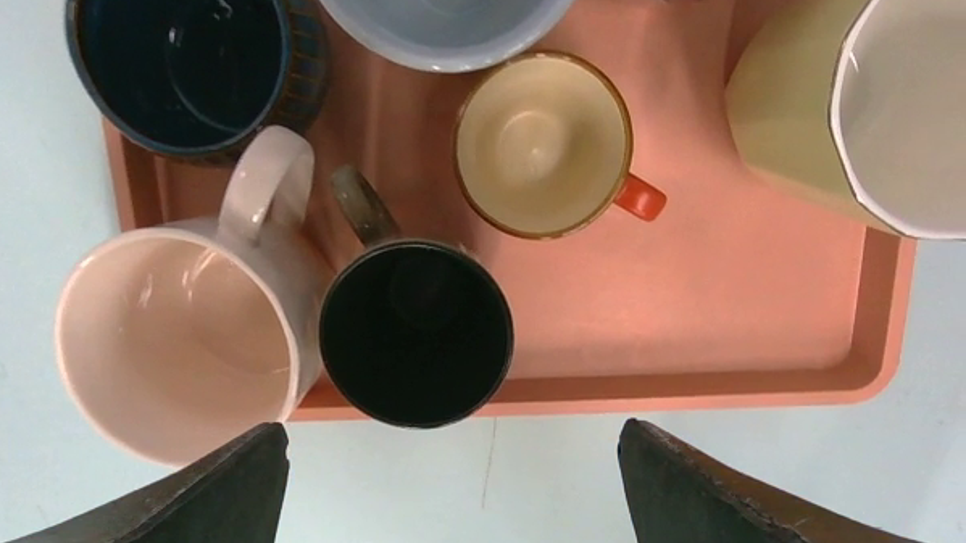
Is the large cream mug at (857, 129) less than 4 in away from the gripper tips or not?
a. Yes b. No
b
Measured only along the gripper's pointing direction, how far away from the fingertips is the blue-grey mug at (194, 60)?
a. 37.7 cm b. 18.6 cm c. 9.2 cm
b
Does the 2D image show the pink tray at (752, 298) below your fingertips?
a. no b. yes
a
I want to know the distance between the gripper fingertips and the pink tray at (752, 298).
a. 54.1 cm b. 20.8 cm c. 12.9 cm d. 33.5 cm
b
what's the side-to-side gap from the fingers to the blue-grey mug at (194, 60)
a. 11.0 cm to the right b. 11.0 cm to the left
b
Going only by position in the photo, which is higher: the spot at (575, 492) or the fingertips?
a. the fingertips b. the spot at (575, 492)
a
